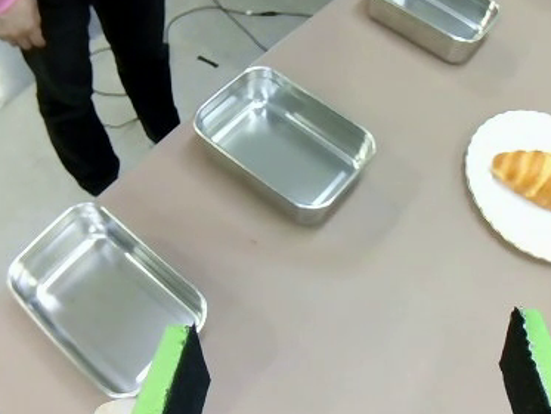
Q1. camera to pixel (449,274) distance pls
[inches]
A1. Close to 22.1in.

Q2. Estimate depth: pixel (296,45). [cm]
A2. The depth is 72.3cm.

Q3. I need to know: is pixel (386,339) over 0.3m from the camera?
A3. yes

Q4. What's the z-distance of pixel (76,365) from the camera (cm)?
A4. 44.8cm.

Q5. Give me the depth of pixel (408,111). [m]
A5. It's 0.672m away.

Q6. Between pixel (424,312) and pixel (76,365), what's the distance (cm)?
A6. Around 35.1cm, point to point.

